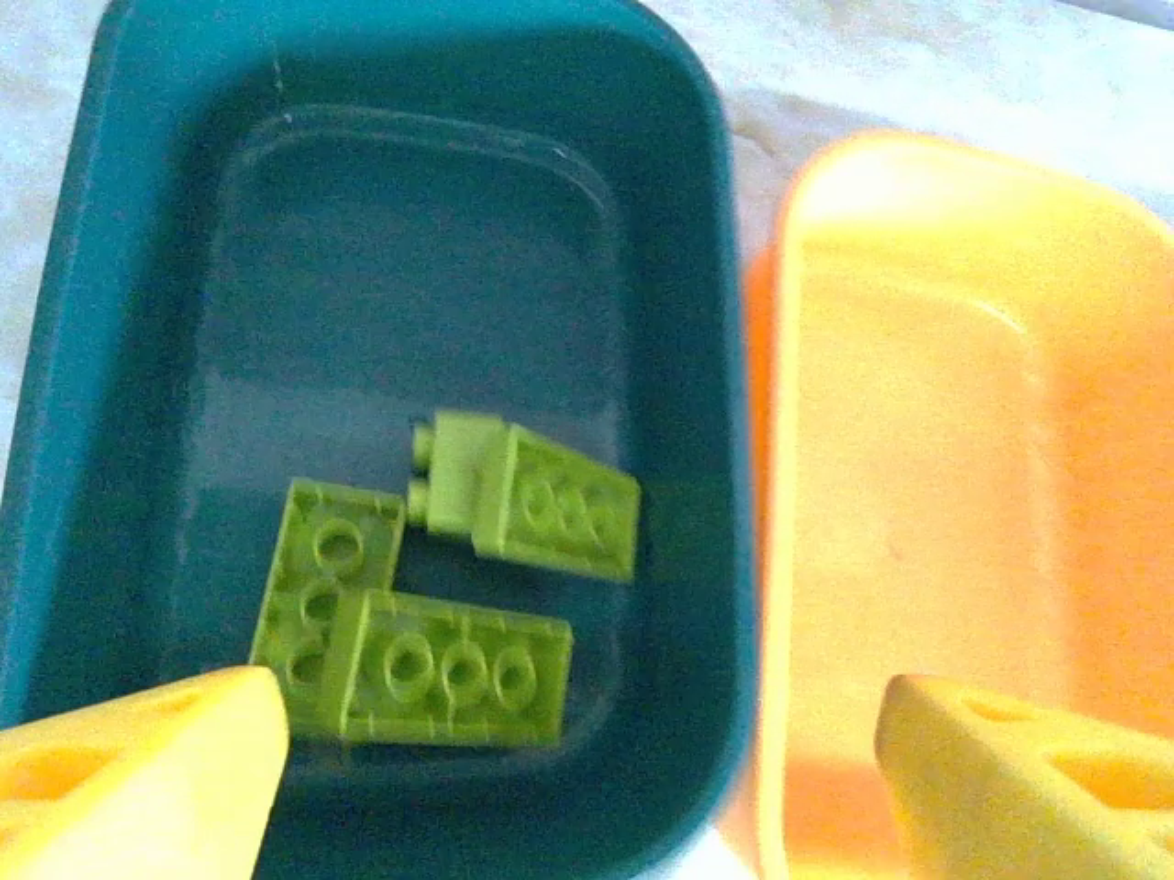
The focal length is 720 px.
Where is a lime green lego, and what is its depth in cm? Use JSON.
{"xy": [422, 670], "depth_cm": 18.2}
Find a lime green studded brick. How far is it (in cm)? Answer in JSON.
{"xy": [556, 508], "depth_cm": 20.2}
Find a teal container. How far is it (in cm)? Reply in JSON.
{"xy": [349, 219], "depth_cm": 24.0}
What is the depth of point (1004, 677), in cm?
25.8
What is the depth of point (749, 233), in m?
0.279
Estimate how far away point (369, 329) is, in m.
0.234
